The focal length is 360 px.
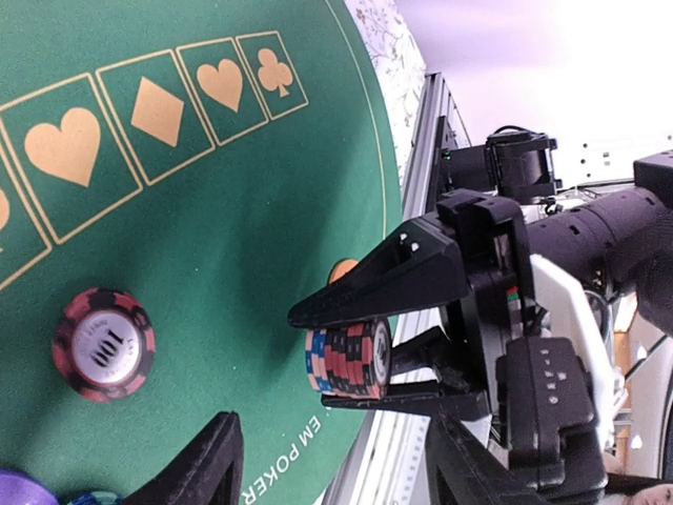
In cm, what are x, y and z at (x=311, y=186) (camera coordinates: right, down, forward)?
(-1.4, -3.8, 22.3)

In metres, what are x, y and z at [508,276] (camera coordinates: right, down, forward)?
(0.066, 0.011, 0.125)

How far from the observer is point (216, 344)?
0.154 m

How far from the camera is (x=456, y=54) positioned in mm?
509

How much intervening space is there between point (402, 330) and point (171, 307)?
0.736 feet

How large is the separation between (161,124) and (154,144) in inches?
0.42

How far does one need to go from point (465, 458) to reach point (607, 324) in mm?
127

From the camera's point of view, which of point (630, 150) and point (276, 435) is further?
point (630, 150)

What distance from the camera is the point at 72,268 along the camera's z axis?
0.104 meters

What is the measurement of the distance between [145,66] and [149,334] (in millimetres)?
114

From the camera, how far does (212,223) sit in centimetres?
15.9

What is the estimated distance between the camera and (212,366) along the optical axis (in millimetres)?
151

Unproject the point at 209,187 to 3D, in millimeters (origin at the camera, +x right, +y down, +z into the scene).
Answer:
(-58, -28, 159)

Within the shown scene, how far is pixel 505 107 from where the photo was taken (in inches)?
22.86

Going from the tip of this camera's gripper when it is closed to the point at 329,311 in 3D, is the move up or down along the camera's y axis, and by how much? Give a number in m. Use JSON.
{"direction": "up", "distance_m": 0.026}

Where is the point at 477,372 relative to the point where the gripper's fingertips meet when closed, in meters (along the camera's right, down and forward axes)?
(0.063, 0.003, 0.049)

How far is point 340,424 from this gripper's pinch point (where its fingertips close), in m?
0.146

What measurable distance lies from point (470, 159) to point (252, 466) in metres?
0.401

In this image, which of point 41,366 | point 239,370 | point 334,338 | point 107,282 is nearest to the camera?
point 41,366

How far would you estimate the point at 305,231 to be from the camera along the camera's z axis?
0.215 metres

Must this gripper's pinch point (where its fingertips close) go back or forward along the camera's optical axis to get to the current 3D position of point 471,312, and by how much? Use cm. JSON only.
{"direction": "forward", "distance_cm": 3.8}

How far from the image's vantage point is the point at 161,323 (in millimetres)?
132

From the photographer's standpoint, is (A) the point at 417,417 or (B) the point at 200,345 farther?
(A) the point at 417,417

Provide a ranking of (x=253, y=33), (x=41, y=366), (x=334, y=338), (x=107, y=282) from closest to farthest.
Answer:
(x=41, y=366) → (x=107, y=282) → (x=334, y=338) → (x=253, y=33)

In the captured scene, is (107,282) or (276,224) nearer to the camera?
(107,282)

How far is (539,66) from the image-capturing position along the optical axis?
0.483m

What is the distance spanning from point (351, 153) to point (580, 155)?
0.895 ft
